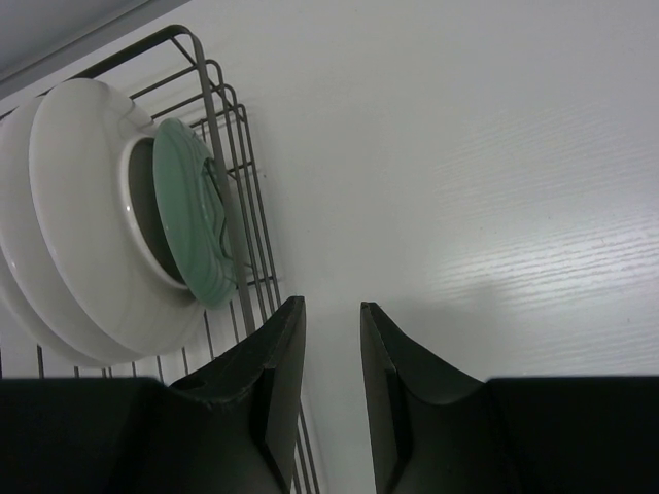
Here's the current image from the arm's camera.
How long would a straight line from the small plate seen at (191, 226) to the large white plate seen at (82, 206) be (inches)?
2.6 in
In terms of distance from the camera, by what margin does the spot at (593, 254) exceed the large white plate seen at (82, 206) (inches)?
2.6 in
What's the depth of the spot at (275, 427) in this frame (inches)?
3.3 in
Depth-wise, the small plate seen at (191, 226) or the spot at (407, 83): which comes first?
the small plate seen at (191, 226)
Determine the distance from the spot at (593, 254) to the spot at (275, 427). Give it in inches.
11.4 in
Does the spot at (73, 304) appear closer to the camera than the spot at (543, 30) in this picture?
yes
